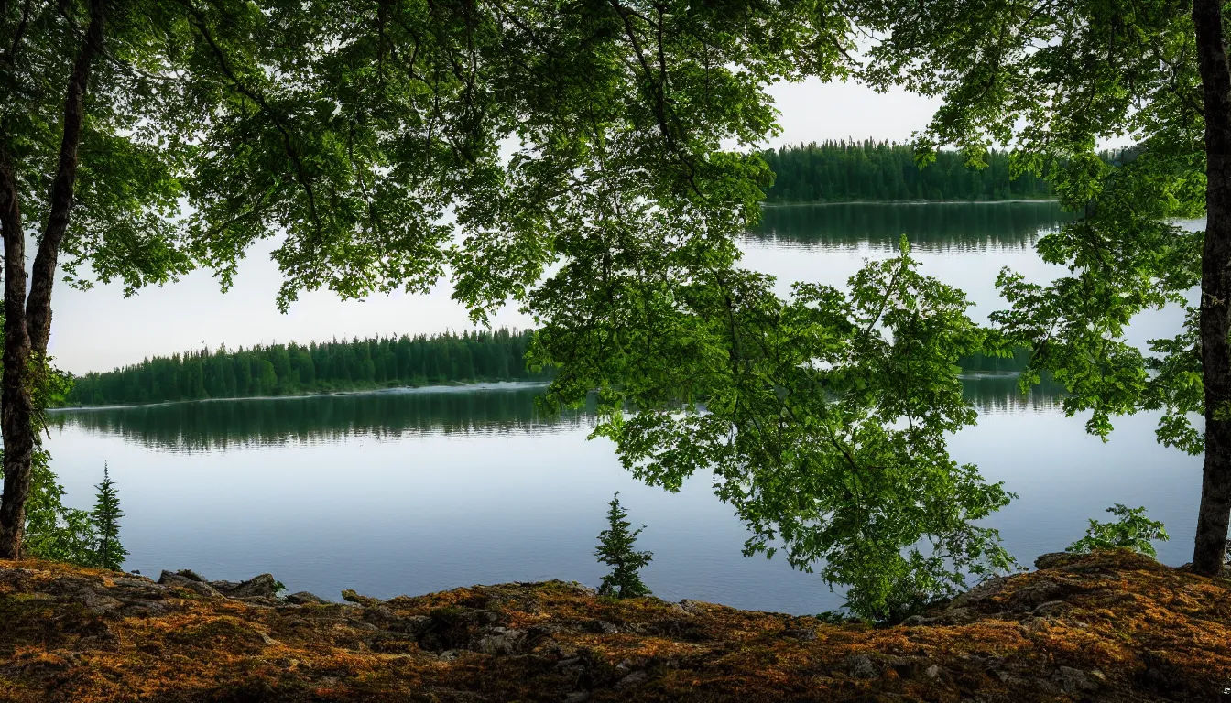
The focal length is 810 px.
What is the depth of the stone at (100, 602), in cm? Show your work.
Opposite edges: (80, 591), (120, 607)
Actual span ~ 38.3 cm
Span in the image = sqrt((120 - 80)**2 + (607 - 591)**2) = 43 px
Depth = focal length * actual span / span in the image = 810 * 38.3 / 43 = 721.5 cm
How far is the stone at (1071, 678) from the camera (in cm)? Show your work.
Opposite edges: (1054, 682), (1095, 682)
Actual span ~ 26.2 cm
Span in the image = 1095 - 1054 = 41 px
Depth = focal length * actual span / span in the image = 810 * 26.2 / 41 = 517.6 cm
